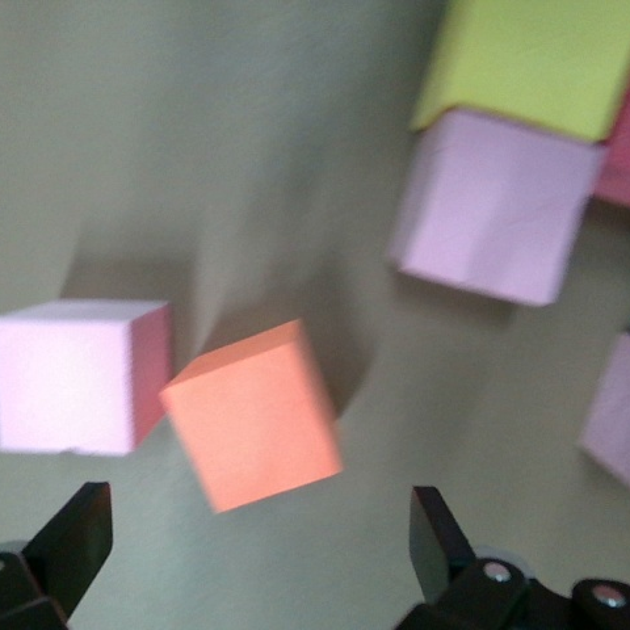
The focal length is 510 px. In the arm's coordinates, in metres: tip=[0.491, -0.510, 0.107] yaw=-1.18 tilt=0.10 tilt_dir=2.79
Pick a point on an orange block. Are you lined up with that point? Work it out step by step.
Orange block: pixel (251, 410)
Spot straight below the gripper: (279, 442)
Offset right in the picture ~ -0.012 m
Offset up in the picture ~ 0.015 m
Picture right, in the arm's axes = (cos(yaw), sin(yaw)) = (cos(-1.18), sin(-1.18)) = (0.381, -0.925)
Picture up, in the arm's axes = (-sin(yaw), cos(yaw)) = (0.925, 0.381)
Move = offset right * picture right + offset up * picture up = -0.012 * (0.381, -0.925) + 0.015 * (0.925, 0.381) = (0.009, 0.017) m
New position = tip + move = (0.491, -0.510) + (0.009, 0.017) = (0.500, -0.493) m
Distance to move = sqrt(0.009**2 + 0.017**2) = 0.019 m
Lined up (within 0.02 m)? 0.019 < 0.02, so yes
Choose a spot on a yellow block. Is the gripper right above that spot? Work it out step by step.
Yellow block: pixel (547, 64)
Spot straight below the gripper: (279, 442)
Offset right in the picture ~ 0.104 m
Offset up in the picture ~ 0.150 m
Picture right, in the arm's axes = (cos(yaw), sin(yaw)) = (cos(-1.18), sin(-1.18)) = (0.381, -0.925)
Picture up, in the arm's axes = (-sin(yaw), cos(yaw)) = (0.925, 0.381)
Move = offset right * picture right + offset up * picture up = 0.104 * (0.381, -0.925) + 0.150 * (0.925, 0.381) = (0.178, -0.039) m
New position = tip + move = (0.491, -0.510) + (0.178, -0.039) = (0.669, -0.549) m
Distance to move = sqrt(0.178**2 + (-0.039)**2) = 0.182 m
Lined up (within 0.02 m)? 0.182 >= 0.02, so no
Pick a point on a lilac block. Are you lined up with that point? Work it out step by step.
Lilac block: pixel (498, 189)
Spot straight below the gripper: (279, 442)
Offset right in the picture ~ 0.087 m
Offset up in the picture ~ 0.105 m
Picture right, in the arm's axes = (cos(yaw), sin(yaw)) = (cos(-1.18), sin(-1.18)) = (0.381, -0.925)
Picture up, in the arm's axes = (-sin(yaw), cos(yaw)) = (0.925, 0.381)
Move = offset right * picture right + offset up * picture up = 0.087 * (0.381, -0.925) + 0.105 * (0.925, 0.381) = (0.130, -0.040) m
New position = tip + move = (0.491, -0.510) + (0.130, -0.040) = (0.621, -0.550) m
Distance to move = sqrt(0.130**2 + (-0.040)**2) = 0.136 m
Lined up (within 0.02 m)? 0.136 >= 0.02, so no
